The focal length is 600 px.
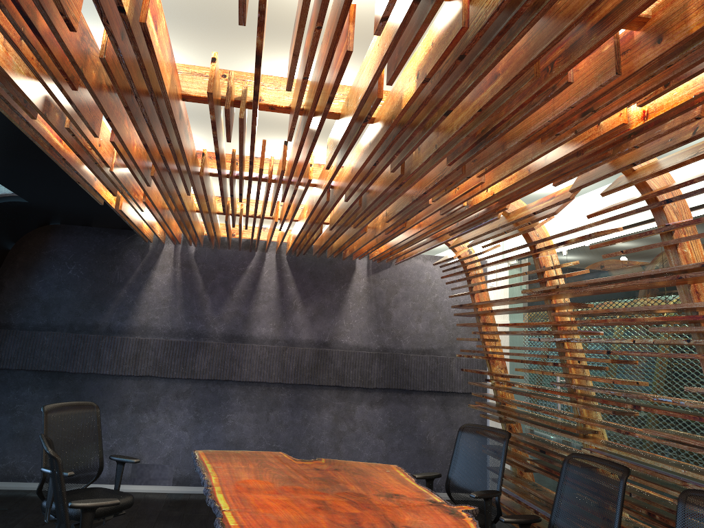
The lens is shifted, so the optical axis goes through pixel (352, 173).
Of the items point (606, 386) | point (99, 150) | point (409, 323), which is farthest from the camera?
point (409, 323)

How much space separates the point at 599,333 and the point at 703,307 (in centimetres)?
127

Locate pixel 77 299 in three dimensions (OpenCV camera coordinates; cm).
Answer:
(-341, 156, 749)

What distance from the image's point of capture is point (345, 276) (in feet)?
26.8

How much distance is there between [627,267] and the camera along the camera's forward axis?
5.86 m

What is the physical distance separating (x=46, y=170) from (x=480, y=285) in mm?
4514

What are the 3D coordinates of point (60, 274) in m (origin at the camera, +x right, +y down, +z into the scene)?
(-3.64, 1.26, 7.53)

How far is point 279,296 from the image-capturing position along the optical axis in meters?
7.94

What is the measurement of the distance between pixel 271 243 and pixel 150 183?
3.61m

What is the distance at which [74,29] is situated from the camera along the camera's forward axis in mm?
2250

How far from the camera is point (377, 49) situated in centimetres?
248

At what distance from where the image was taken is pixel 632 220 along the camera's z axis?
18.8 ft

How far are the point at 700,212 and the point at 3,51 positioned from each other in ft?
16.6

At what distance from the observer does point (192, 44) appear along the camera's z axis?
12.2ft

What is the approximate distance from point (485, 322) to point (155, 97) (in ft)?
14.4

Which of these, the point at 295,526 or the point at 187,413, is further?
the point at 187,413

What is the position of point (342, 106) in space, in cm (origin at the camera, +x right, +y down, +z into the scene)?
(-6, -38, 343)

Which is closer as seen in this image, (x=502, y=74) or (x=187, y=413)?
(x=502, y=74)

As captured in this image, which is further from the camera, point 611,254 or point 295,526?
point 611,254

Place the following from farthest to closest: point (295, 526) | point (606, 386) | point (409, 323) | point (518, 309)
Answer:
point (409, 323), point (606, 386), point (518, 309), point (295, 526)

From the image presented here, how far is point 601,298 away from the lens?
6.22 metres

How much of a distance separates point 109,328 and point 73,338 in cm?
42

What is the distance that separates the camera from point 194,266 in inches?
309
